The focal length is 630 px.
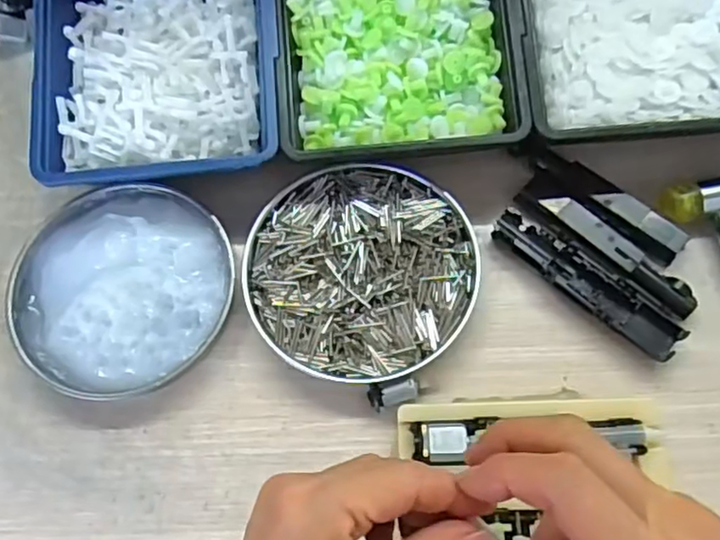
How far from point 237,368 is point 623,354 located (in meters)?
0.227

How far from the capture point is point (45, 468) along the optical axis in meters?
0.357

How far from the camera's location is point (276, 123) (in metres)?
0.366

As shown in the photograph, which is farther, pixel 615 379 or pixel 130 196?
pixel 130 196

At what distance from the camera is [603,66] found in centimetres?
37.0

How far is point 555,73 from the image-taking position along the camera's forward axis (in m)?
0.372

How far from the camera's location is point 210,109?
1.266 feet

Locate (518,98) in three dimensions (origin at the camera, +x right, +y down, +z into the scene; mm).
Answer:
(91, -99, 362)

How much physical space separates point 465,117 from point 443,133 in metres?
0.016

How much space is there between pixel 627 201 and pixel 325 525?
0.893 feet

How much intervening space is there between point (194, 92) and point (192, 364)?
6.58 inches

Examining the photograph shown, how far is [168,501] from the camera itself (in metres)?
0.348

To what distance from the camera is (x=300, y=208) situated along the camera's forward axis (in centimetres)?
38.3

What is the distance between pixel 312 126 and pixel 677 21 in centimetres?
22.7

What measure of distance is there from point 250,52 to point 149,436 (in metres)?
0.241

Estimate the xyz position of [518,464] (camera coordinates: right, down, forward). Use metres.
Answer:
(0.057, 0.070, 0.227)

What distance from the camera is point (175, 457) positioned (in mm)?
355

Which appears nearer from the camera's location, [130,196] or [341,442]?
[341,442]

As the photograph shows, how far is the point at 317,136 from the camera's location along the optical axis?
1.231 ft

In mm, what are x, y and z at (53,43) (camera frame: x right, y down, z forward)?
(-189, -140, 387)
